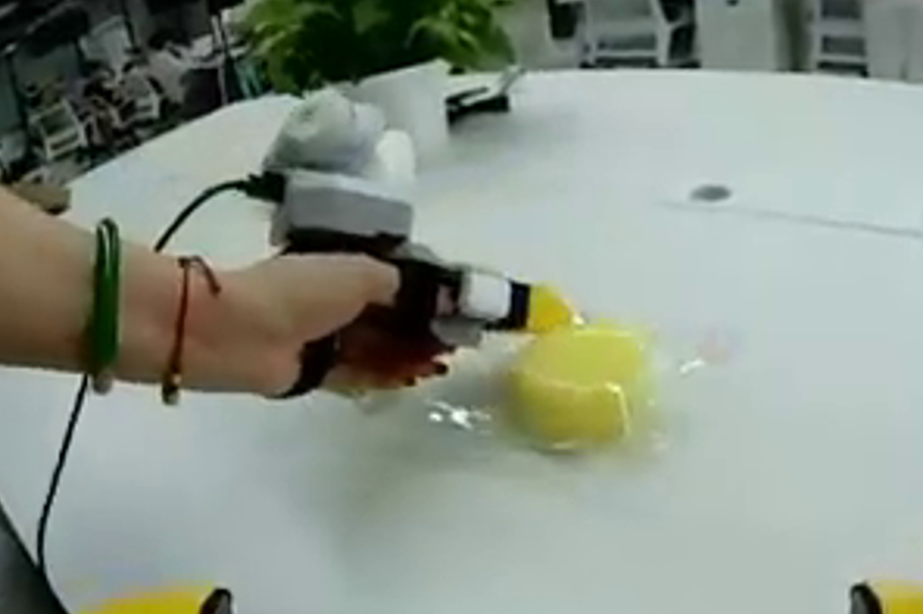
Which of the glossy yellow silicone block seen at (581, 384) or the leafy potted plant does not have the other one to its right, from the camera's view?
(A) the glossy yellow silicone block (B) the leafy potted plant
(A)
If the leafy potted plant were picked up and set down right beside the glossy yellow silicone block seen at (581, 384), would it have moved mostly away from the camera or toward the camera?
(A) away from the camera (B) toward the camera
(B)
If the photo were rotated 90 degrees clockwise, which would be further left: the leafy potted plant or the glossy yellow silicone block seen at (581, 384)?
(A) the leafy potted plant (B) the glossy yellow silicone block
(B)
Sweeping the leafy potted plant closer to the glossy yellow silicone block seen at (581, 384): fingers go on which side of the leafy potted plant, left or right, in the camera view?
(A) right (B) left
(B)
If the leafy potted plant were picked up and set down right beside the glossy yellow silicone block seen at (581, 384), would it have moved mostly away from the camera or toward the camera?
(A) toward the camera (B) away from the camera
(A)
